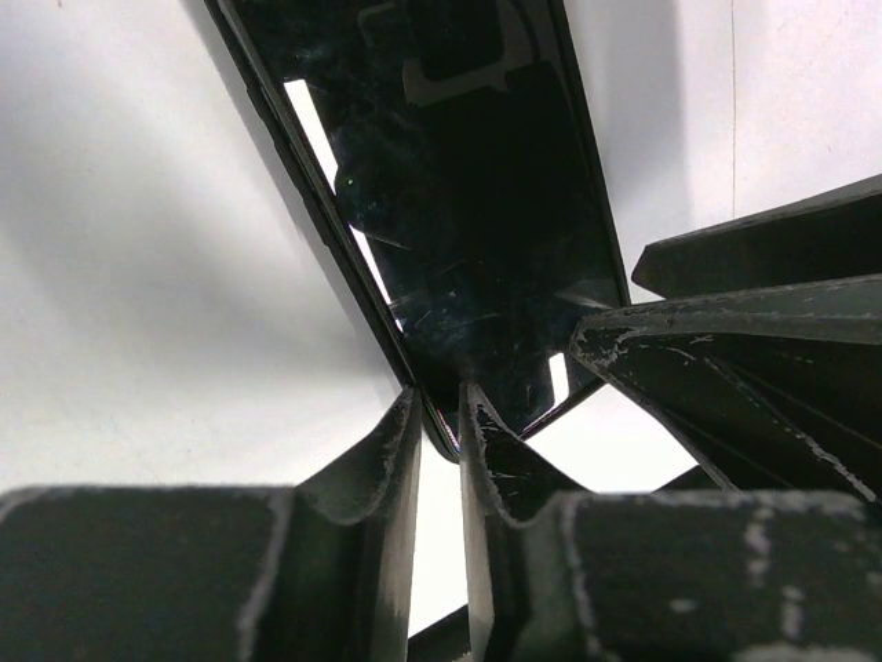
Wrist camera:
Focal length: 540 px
(1) Say the depth of the phone at (427, 120).
A) 0.123 meters
B) 0.057 meters
Solution: A
(2) Please report the left/right offset of the phone at (427, 120) from the gripper.
Solution: 0.002 meters left.
